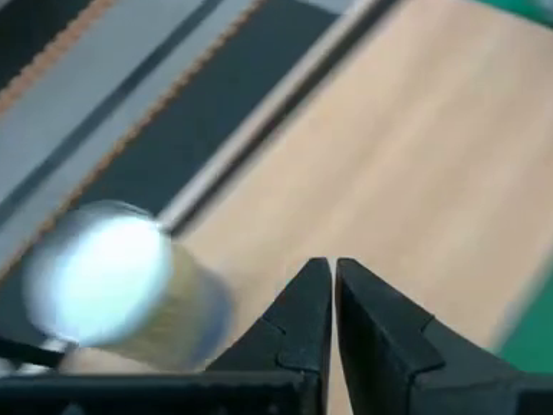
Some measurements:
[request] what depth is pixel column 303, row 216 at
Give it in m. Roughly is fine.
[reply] Around 0.31 metres.
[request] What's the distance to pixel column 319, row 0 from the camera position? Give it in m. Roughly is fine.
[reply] Around 1.64 metres.
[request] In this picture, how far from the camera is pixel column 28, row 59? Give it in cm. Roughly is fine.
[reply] Around 185 centimetres.
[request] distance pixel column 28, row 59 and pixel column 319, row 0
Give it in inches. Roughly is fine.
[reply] Around 46 inches.
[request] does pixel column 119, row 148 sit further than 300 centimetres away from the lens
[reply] No.
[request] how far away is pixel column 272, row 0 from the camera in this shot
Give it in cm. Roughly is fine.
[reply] Around 165 centimetres.
